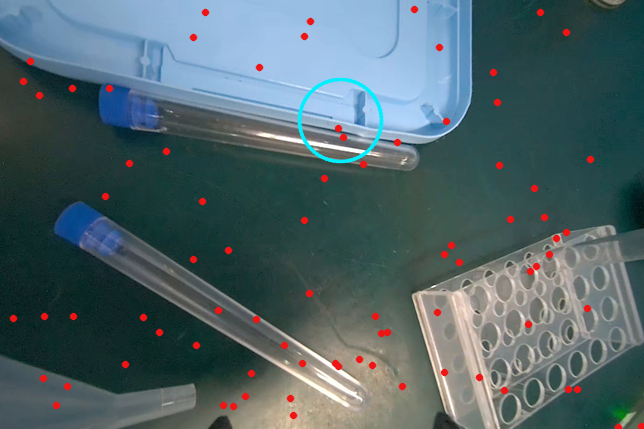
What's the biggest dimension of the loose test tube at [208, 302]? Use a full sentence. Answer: End to end, the loose test tube at [208, 302] spans about 166 millimetres.
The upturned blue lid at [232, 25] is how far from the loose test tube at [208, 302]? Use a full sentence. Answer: The distance from the loose test tube at [208, 302] to the upturned blue lid at [232, 25] is 132 millimetres.
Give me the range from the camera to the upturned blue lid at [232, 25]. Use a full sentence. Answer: Relative to the camera, the upturned blue lid at [232, 25] sits at a depth of 156 millimetres.
